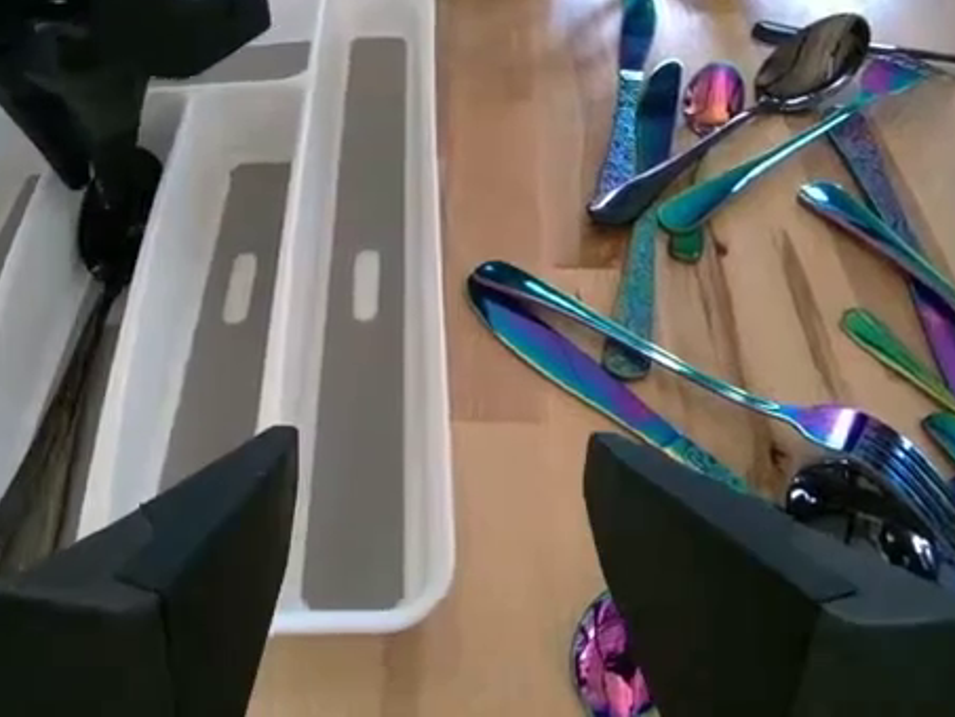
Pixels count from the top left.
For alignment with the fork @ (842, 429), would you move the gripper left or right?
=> right
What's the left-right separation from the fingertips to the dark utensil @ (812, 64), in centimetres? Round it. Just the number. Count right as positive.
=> 22
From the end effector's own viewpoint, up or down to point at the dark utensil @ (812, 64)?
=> up
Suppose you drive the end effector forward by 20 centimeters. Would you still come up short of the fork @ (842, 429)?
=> no
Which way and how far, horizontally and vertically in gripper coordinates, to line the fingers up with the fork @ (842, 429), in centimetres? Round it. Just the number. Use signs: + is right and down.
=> [15, 5]
